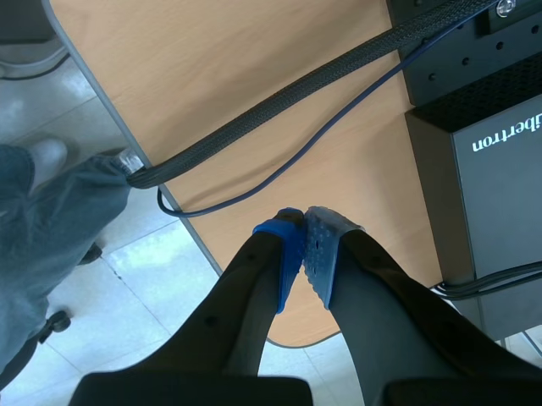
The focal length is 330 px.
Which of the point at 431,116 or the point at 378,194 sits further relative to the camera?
the point at 378,194

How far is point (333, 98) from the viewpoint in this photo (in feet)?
0.946

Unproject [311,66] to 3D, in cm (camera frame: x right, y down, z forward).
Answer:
(3.1, -11.9, 27.5)

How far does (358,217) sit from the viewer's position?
1.133 feet

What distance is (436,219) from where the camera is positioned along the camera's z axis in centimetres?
33.3

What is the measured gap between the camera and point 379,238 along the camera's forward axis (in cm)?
36.0

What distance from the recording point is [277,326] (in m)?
0.403

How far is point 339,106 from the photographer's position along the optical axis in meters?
0.293

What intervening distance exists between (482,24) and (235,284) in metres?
0.305

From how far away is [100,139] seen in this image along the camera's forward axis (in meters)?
0.986

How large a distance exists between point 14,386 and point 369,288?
188.3cm

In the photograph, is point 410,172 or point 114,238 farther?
point 114,238

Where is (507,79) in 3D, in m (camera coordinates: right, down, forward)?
(0.188, -0.104, 0.265)

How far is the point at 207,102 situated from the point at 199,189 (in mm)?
81

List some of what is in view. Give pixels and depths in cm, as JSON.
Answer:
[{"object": "wooden desk", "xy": [254, 85], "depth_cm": 27.7}, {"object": "black box", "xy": [500, 168], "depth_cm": 24.9}]

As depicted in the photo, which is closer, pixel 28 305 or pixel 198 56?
pixel 198 56

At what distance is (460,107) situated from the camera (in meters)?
0.259

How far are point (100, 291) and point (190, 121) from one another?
115.8 cm
